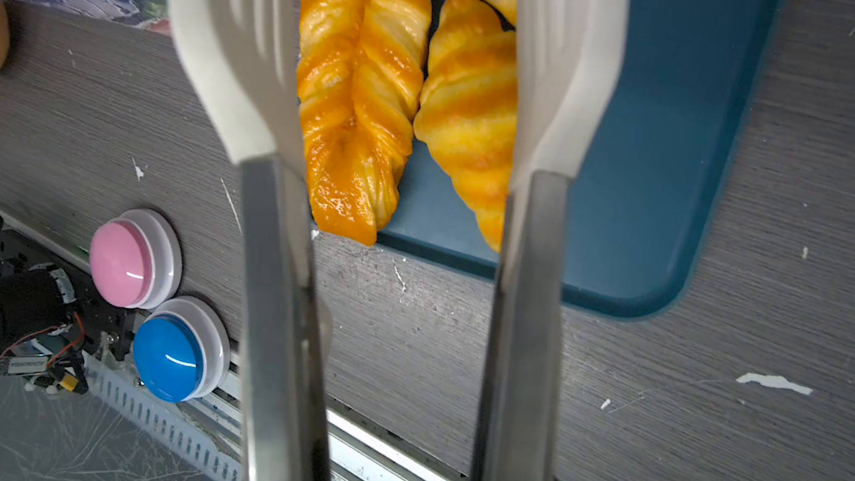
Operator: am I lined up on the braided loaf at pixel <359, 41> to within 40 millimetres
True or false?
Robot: false
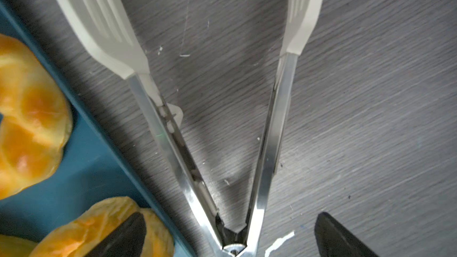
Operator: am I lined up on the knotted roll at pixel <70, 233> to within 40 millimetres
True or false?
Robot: false
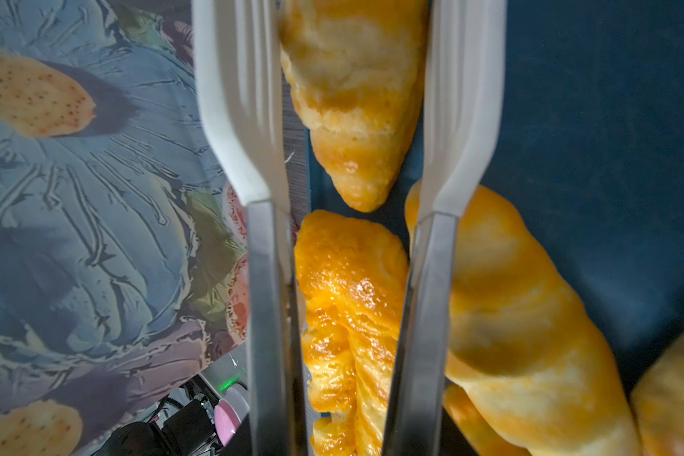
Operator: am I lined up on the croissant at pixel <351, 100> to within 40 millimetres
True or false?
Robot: false
